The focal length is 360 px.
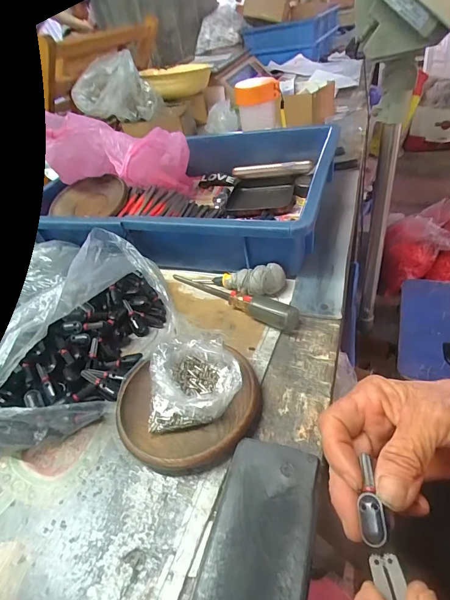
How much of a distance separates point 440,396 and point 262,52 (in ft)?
4.70

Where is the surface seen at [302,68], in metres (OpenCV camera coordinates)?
(0.261, -0.783, 1.203)

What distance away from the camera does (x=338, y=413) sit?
0.22m

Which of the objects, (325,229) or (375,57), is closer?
(325,229)

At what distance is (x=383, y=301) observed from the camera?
1.26 m

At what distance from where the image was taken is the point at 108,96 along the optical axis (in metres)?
0.73

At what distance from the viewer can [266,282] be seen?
371 millimetres

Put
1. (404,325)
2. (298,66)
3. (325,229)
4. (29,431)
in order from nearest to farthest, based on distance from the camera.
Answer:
(29,431)
(325,229)
(404,325)
(298,66)

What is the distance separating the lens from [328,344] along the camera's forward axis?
1.082 ft

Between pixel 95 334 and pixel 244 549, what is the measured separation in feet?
0.76

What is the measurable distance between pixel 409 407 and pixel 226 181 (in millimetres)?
485

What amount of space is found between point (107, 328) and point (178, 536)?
0.20 m

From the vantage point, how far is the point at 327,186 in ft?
1.74

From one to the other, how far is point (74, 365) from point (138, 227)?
171 mm

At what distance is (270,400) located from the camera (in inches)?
11.58

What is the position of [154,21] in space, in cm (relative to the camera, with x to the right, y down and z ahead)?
(-21.9, -86.4, 110.3)

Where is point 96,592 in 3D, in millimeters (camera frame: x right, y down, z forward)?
(-78, 177, 215)

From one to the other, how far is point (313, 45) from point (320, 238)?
4.035ft

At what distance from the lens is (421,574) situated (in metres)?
0.26

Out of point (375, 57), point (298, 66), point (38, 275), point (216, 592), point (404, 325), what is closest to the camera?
point (216, 592)

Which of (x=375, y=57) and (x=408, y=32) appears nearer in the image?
(x=408, y=32)

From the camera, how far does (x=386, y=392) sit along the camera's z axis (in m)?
0.22

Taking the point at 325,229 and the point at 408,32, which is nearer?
the point at 325,229
